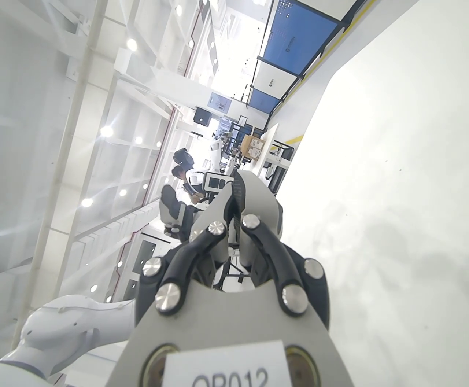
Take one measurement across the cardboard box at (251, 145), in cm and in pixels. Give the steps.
True span ≈ 23.2 cm
Endpoints: (247, 157), (255, 137)
Span in the image = √((255 − 247)² + (157 − 137)²) = 22 px
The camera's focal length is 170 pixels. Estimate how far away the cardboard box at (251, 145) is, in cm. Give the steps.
Distance from the camera = focal length × true span ÷ span in the image = 170 × 23.2 ÷ 22 = 179.3 cm
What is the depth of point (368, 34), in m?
1.61
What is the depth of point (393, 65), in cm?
28.6
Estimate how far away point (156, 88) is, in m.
3.28
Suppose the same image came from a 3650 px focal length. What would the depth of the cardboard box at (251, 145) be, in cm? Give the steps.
Distance from the camera = focal length × true span ÷ span in the image = 3650 × 23.2 ÷ 22 = 3849.1 cm
